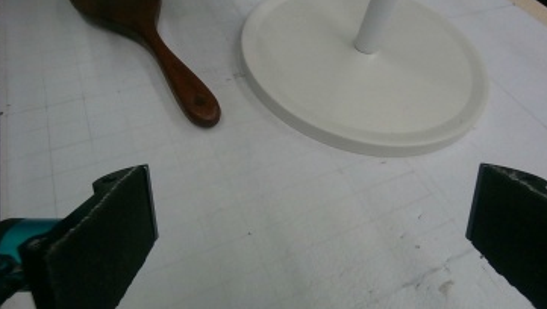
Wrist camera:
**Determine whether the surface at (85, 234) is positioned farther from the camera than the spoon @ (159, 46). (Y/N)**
N.

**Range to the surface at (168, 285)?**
6.4 inches or so.

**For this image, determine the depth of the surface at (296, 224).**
Roughly 7.4 inches from the viewpoint.

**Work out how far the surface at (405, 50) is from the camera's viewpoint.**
11.0 inches or so.

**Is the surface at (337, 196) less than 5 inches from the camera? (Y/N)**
N.

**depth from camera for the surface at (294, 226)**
Around 7.4 inches.

